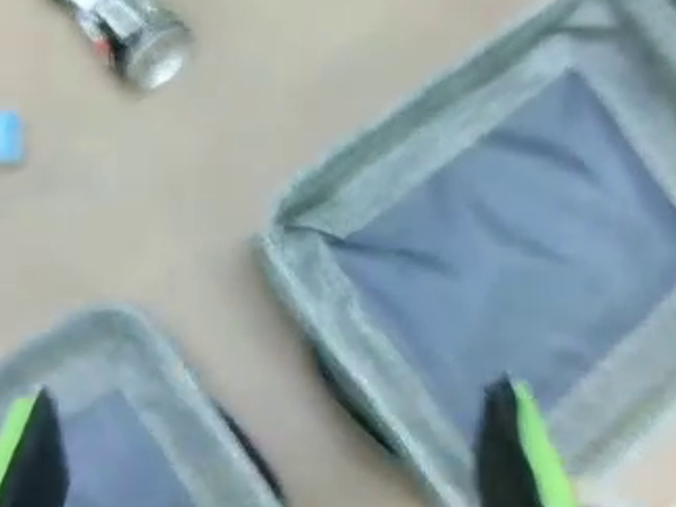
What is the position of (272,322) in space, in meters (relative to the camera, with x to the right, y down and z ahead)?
(-0.038, 0.041, 0.441)

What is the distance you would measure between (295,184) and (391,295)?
0.11 metres

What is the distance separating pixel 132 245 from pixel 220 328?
0.07 metres

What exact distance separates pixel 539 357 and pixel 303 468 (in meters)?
0.15

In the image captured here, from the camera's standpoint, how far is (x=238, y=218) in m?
0.45

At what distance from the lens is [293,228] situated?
420 millimetres

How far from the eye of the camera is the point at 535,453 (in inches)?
4.65

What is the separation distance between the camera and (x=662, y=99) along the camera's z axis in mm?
461

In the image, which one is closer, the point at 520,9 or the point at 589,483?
the point at 589,483

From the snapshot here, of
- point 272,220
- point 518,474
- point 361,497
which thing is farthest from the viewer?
point 361,497

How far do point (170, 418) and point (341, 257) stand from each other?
0.443ft

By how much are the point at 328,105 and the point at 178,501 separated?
25.8 centimetres

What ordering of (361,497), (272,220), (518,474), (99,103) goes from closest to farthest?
1. (518,474)
2. (272,220)
3. (361,497)
4. (99,103)

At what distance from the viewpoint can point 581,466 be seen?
1.310 ft

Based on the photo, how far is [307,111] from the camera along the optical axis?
470mm

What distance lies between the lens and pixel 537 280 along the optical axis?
0.46 m

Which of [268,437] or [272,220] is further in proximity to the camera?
[268,437]

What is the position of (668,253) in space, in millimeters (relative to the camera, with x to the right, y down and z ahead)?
(219, 2, 467)

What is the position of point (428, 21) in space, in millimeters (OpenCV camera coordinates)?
(64, -154, 492)

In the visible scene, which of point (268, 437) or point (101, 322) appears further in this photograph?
point (268, 437)

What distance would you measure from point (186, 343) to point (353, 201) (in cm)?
12.9

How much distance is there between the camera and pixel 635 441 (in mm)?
371

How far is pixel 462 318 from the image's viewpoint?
0.45 m
